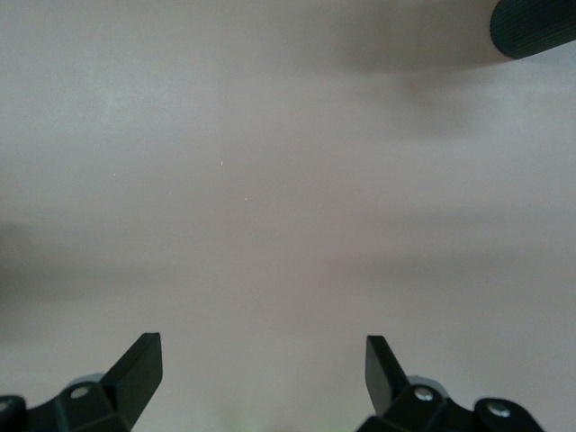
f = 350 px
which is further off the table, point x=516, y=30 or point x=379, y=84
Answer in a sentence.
Of point x=516, y=30 and point x=379, y=84, point x=516, y=30 is higher.
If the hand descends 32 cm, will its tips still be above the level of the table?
yep
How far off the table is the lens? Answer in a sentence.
The lens's height over the table is 55.3 cm.
